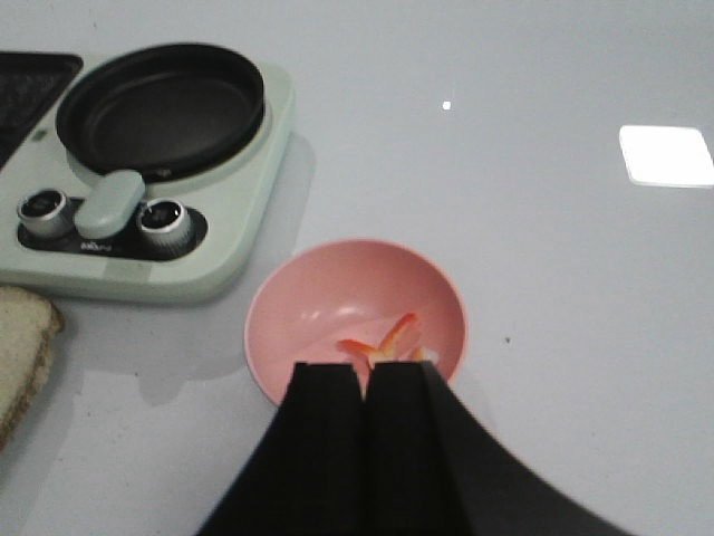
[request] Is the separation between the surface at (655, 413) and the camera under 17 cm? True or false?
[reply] False
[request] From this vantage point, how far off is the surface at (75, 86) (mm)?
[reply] Close to 459 mm.
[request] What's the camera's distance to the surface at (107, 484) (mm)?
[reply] Its depth is about 338 mm.
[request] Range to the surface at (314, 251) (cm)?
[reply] Around 36.8 cm.
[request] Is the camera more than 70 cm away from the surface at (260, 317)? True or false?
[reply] False
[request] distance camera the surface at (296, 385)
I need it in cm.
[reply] Looks like 10.1 cm.
